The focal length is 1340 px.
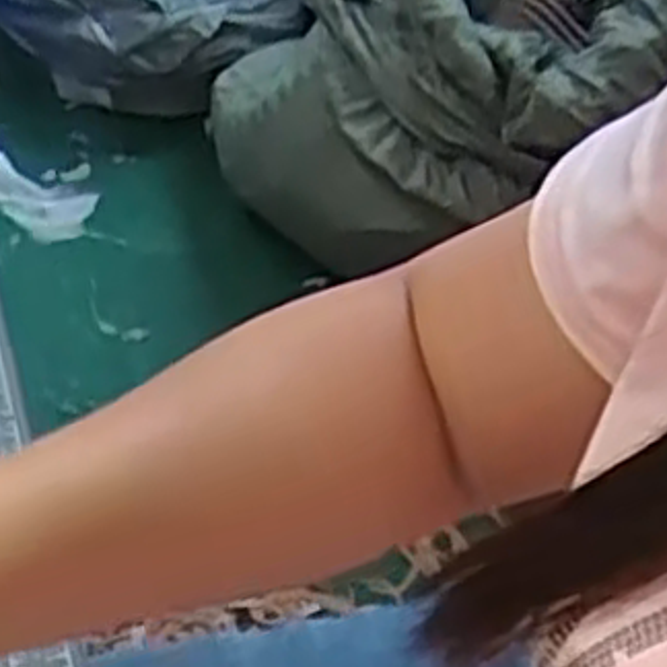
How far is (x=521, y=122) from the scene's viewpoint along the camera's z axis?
1.164 meters

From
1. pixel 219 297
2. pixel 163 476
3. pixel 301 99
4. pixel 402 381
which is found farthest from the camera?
pixel 219 297

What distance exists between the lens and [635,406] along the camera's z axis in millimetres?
309

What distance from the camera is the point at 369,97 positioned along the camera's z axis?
4.115 feet

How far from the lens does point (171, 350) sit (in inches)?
59.70

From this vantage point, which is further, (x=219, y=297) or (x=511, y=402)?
(x=219, y=297)

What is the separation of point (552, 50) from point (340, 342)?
0.825 metres

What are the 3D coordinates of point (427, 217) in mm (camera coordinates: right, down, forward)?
(91, -115, 1333)

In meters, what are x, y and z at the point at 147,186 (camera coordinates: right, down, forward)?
(-0.218, -0.173, 1.557)

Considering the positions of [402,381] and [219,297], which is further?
[219,297]

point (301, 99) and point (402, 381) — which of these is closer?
point (402, 381)

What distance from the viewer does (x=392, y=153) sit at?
4.046ft

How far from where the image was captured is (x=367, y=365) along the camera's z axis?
40.0 cm

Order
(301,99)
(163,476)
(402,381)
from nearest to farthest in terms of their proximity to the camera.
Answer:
1. (163,476)
2. (402,381)
3. (301,99)

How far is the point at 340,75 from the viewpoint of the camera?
1.286m

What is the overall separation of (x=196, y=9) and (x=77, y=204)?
36.08 inches

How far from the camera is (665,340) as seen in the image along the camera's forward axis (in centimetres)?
30.4

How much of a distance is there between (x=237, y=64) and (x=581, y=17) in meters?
0.383

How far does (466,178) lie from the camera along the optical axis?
4.043 feet

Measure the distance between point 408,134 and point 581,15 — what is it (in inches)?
8.93

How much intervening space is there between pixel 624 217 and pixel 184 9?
122.6 centimetres

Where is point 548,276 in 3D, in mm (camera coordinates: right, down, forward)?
(56, -15, 359)

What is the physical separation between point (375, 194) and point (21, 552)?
1.012 metres
